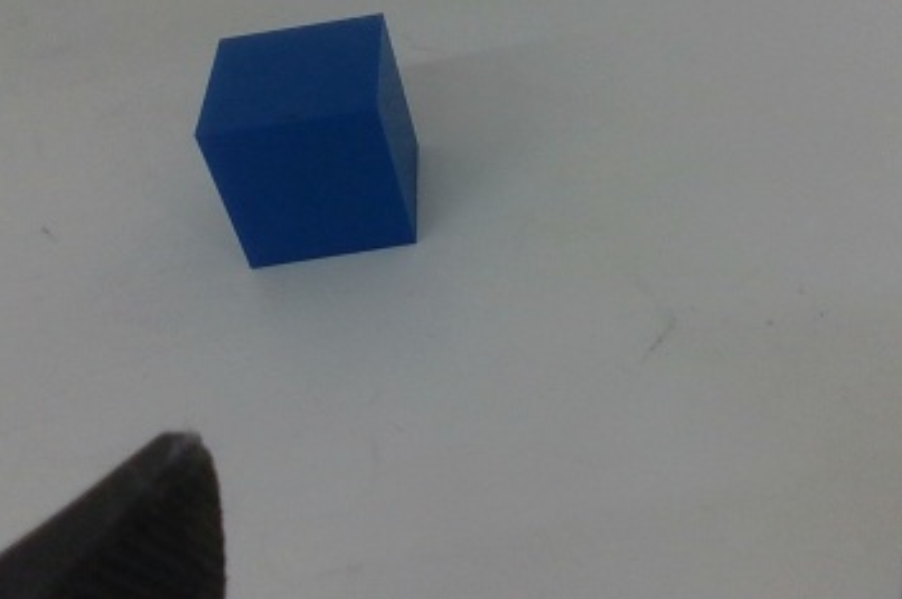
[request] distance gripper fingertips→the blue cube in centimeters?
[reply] 21.2
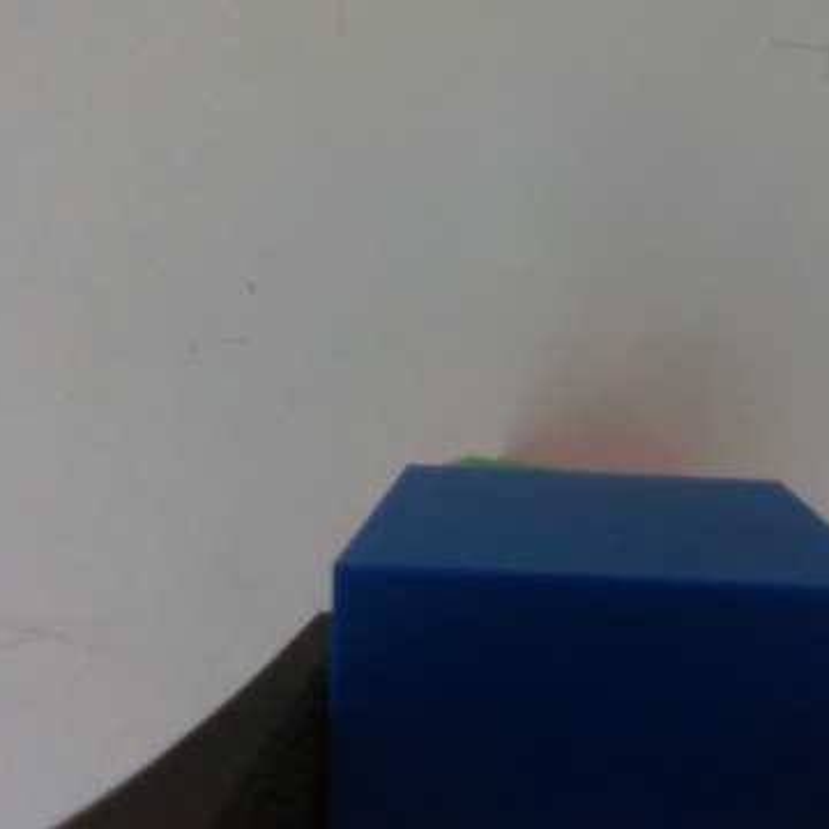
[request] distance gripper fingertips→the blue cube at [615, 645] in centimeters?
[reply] 2.2
